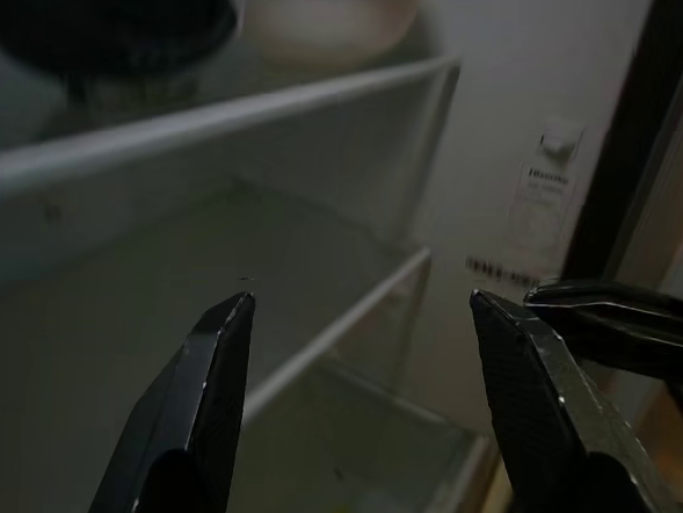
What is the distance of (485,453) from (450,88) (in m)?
0.394

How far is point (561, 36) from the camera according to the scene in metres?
0.356

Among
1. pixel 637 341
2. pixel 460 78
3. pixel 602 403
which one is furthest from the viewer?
pixel 460 78

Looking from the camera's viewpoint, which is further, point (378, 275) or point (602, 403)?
point (378, 275)

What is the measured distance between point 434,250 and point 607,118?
19.0cm

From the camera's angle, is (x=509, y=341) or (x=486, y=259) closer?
(x=509, y=341)

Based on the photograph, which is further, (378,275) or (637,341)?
(378,275)

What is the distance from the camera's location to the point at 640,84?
34.3 cm

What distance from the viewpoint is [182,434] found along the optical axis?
6.7 centimetres

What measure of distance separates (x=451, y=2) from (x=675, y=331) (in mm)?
313

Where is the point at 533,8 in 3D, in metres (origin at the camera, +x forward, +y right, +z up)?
(0.358, 0.146, 0.187)

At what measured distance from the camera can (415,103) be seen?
0.433 metres

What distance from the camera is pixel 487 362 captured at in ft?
0.334

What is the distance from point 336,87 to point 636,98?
221 mm

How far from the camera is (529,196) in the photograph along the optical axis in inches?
16.24

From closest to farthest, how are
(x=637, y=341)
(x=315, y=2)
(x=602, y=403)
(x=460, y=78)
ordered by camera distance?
(x=602, y=403) → (x=637, y=341) → (x=315, y=2) → (x=460, y=78)

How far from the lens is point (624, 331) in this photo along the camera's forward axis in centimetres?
17.8

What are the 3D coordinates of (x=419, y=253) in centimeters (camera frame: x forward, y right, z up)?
(48.9, 8.0, 0.3)

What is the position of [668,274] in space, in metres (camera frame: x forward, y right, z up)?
(0.372, 0.259, -0.014)

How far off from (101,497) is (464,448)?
0.545 metres

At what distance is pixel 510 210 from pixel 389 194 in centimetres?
12.2

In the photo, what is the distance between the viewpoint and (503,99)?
39.4 cm

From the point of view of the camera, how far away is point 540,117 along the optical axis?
0.384m
